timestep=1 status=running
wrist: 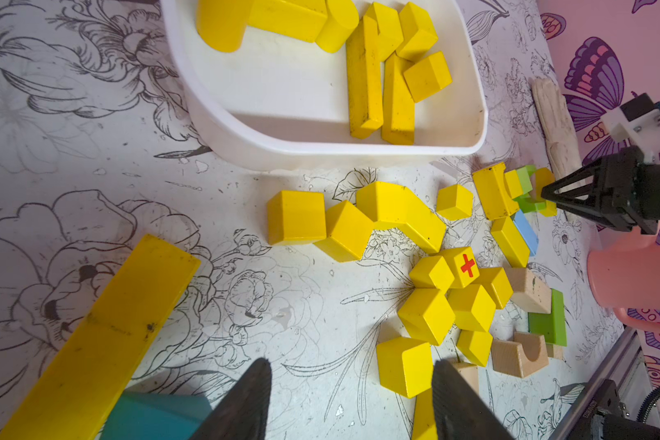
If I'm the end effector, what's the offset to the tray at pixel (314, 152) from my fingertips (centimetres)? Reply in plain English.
Roughly 2.1 cm to the left, 5.2 cm up and 8.0 cm forward.

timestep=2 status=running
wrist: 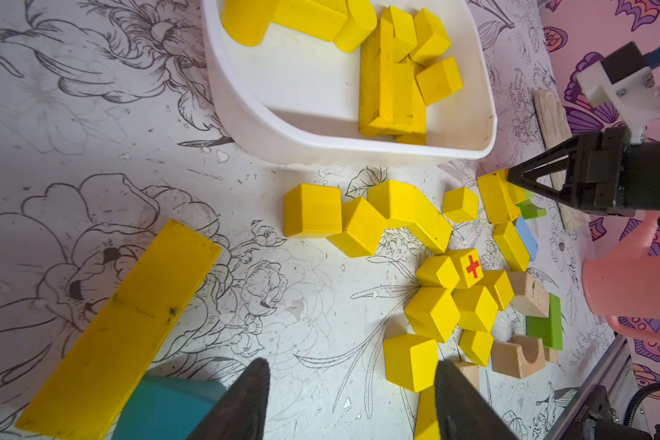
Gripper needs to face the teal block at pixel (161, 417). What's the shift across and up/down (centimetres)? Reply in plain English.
Slide 8.9 cm to the left and 4.6 cm down.

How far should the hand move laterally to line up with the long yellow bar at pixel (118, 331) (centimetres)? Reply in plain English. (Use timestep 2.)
10.6 cm to the left, approximately.

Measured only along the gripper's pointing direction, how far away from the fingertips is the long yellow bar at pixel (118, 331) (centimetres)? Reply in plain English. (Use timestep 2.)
It's 2.7 cm.

